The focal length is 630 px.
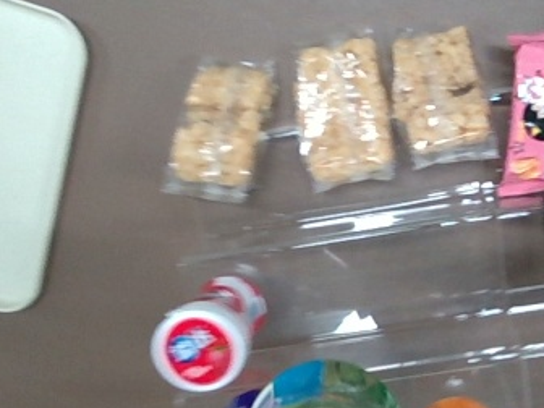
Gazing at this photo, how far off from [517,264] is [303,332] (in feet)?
0.641

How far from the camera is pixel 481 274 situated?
0.512 m

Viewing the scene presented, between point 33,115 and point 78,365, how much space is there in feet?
0.737

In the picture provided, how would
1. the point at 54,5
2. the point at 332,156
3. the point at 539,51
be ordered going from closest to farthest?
the point at 539,51, the point at 332,156, the point at 54,5

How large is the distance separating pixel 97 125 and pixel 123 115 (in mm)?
24

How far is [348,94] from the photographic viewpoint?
481 millimetres

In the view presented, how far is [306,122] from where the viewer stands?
493mm

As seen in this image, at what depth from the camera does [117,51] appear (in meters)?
0.546

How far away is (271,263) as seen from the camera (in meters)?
0.546

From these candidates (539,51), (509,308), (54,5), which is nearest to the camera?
(539,51)

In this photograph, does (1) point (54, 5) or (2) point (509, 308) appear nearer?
(2) point (509, 308)

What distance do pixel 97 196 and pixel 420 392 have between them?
0.329 metres

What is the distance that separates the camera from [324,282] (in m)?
0.539

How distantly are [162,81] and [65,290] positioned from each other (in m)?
0.207

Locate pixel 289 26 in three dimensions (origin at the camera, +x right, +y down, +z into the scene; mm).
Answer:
(15, -143, 517)

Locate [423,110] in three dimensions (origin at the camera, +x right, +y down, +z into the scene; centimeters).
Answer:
(11.3, -7.0, 46.1)

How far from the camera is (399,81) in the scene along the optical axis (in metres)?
0.475

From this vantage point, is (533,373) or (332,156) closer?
(332,156)

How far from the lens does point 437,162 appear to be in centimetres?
46.4

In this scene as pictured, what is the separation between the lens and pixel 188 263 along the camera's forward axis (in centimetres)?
56.1

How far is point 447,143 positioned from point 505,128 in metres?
0.064

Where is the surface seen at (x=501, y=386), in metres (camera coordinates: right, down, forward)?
(0.200, 0.160, 0.518)

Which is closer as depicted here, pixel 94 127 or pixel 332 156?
pixel 332 156
